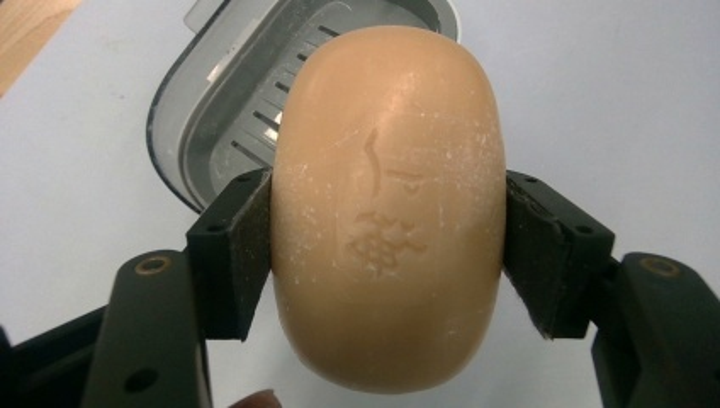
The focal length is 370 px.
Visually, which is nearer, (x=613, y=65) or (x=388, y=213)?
(x=388, y=213)

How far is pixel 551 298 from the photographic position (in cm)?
7.7

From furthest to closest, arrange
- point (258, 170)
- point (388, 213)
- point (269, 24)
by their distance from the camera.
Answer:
point (269, 24), point (258, 170), point (388, 213)

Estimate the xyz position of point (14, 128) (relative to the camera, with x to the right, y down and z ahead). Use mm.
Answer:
(-186, -41, 197)

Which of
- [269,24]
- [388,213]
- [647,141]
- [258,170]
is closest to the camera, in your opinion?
[388,213]

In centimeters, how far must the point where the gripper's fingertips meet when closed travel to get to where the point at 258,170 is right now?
3.3

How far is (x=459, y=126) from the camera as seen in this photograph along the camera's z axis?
77 millimetres

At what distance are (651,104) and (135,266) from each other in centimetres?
22.9

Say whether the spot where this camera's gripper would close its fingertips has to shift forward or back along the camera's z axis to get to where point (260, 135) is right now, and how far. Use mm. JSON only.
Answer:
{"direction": "forward", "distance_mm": 56}

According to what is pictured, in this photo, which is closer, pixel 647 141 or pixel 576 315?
pixel 576 315

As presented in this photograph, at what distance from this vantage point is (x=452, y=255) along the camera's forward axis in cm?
7.6

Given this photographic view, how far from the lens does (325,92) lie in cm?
8.0

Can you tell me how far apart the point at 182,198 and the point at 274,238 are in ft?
0.225

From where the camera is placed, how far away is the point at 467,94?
0.260ft

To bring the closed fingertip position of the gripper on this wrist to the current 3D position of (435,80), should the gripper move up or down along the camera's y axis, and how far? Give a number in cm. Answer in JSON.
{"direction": "up", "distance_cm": 2.1}

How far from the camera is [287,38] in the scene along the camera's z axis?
169 mm

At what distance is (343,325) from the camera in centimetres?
7.8

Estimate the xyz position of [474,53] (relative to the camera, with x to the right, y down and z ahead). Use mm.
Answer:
(60, -79, 193)

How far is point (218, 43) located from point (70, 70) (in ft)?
0.382

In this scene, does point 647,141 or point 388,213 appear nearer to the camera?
point 388,213

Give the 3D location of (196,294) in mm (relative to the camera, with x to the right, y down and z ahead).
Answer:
(-30, 17, 67)

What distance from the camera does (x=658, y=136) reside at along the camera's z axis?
7.19 inches

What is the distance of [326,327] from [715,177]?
21.2 centimetres

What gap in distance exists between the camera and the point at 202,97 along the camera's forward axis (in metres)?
0.158

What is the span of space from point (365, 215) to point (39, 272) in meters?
0.203

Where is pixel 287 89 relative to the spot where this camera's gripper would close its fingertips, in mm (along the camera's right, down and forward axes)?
(-38, -48, 60)

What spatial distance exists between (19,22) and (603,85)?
33.8 centimetres
